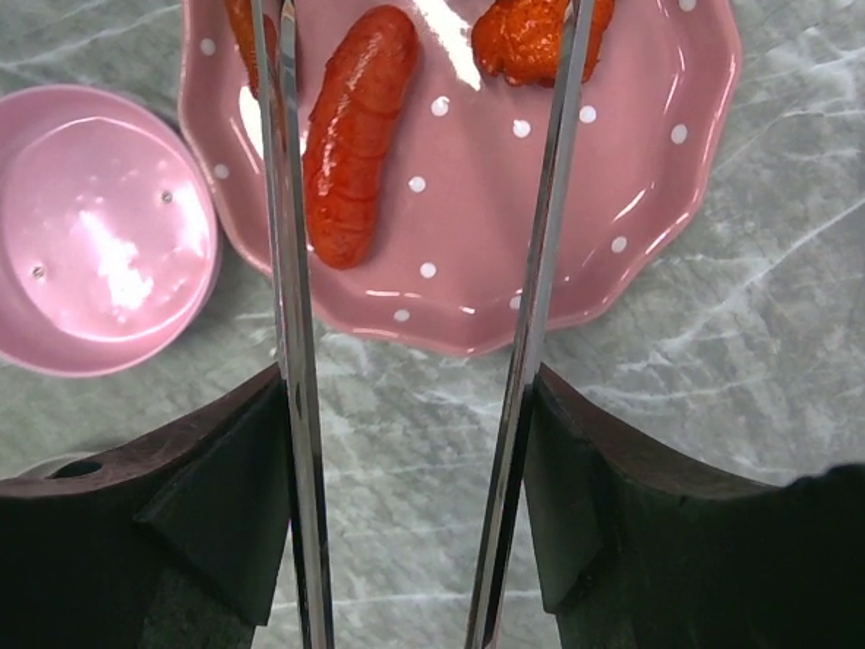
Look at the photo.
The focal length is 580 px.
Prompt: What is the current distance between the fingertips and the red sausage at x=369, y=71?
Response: Around 104 mm to the red sausage at x=369, y=71.

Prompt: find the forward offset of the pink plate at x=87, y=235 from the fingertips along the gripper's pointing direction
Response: That'd be 92 mm.

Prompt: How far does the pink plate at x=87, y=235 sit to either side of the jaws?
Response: Maybe 141 mm left.

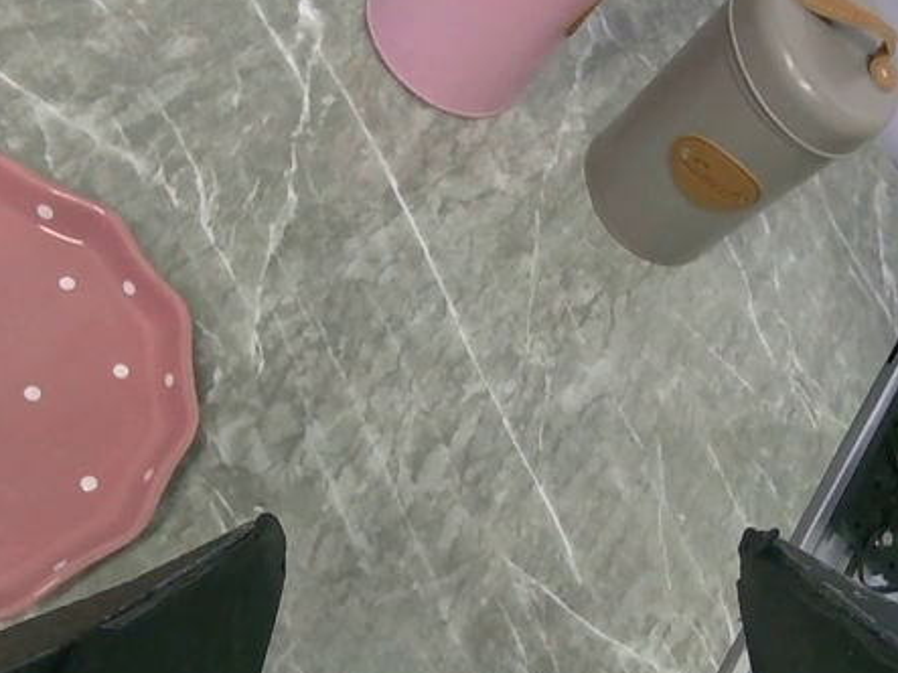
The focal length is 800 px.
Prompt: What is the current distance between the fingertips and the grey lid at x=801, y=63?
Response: Around 335 mm to the grey lid at x=801, y=63.

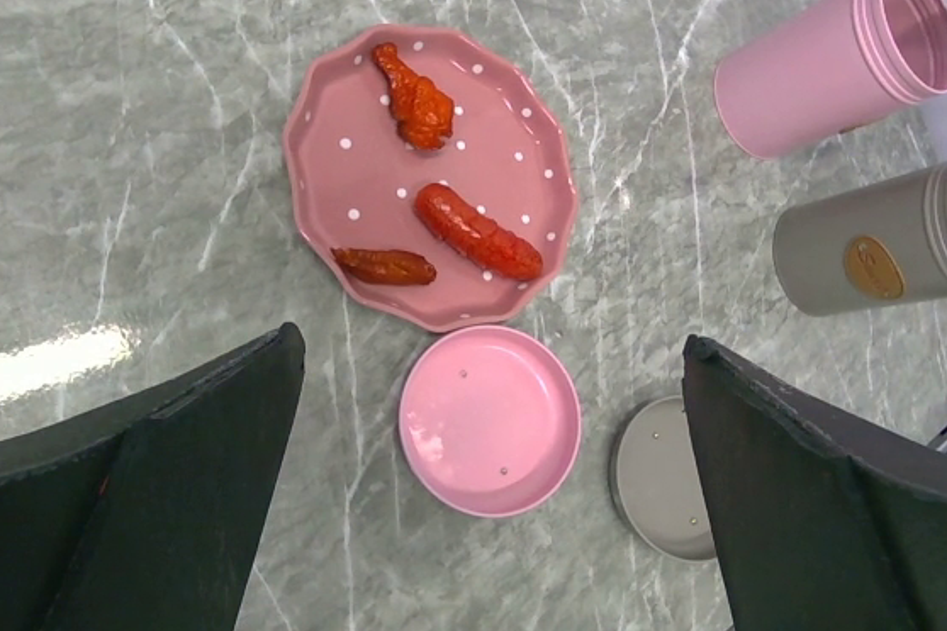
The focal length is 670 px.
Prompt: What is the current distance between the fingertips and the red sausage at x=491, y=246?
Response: Around 260 mm to the red sausage at x=491, y=246.

